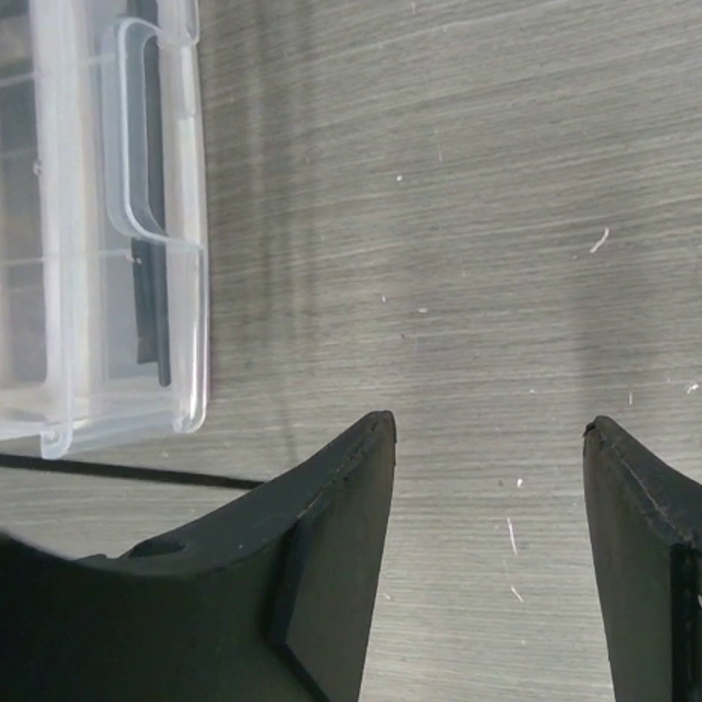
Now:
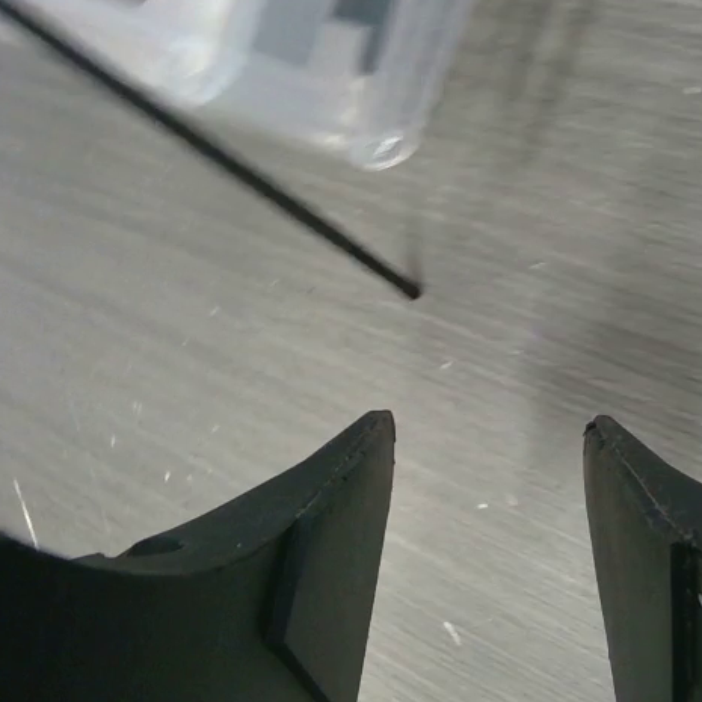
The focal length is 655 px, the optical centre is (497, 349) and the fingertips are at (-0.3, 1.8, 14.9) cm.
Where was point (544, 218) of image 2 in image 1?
[333, 404]
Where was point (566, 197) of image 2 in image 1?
[342, 387]
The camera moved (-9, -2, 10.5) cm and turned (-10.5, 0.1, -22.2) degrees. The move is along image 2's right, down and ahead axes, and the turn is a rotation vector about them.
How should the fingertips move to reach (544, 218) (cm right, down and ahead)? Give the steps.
In image 1: (333, 404)
Lens distortion: small
With the camera's turn undone = (333, 404) rotated by (10.5, -0.1, 22.2) degrees = (345, 219)
Disparity in x = 345 - 544 = -199 px
Pixels from centre = 345 - 497 = -152 px
Depth = (focal length · move right - pixels from centre · move ahead) / disparity = (655 · (-9) - (-152) · 10.5) / (-199) = (-5895 - (-1596)) / (-199) = -4299 / (-199) = 21.6 cm
Right of the camera = (x - centre x) · depth / focal length = (544 - 497) · 21.6 / 655 = 1.5 cm
Down from the camera = (y - centre y) · depth / focal length = (218 - 349) · 21.6 / 655 = -4.3 cm
Offset = (right, down, depth) - fingertips = (1.5, -4.3, 21.6) - (-0.3, 1.8, 14.9) = (1.8, -6.1, 6.7) cm
Would the fingertips close on that exact spot? no
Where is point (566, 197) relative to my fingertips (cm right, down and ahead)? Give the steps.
In image 1: (342, 387)
Lens distortion: small
With the camera's turn undone = (342, 387) rotated by (10.5, -0.1, 22.2) degrees = (359, 207)
Disparity in x = 359 - 566 = -207 px
Pixels from centre = 359 - 497 = -138 px
Depth = (focal length · move right - pixels from centre · move ahead) / disparity = (655 · (-9) - (-138) · 10.5) / (-207) = (-5895 - (-1449)) / (-207) = -4446 / (-207) = 21.5 cm
Right of the camera = (x - centre x) · depth / focal length = (566 - 497) · 21.5 / 655 = 2.3 cm
Down from the camera = (y - centre y) · depth / focal length = (197 - 349) · 21.5 / 655 = -5.0 cm
Offset = (right, down, depth) - fingertips = (2.3, -5.0, 21.5) - (-0.3, 1.8, 14.9) = (2.6, -6.8, 6.6) cm
Would the fingertips close on that exact spot? no
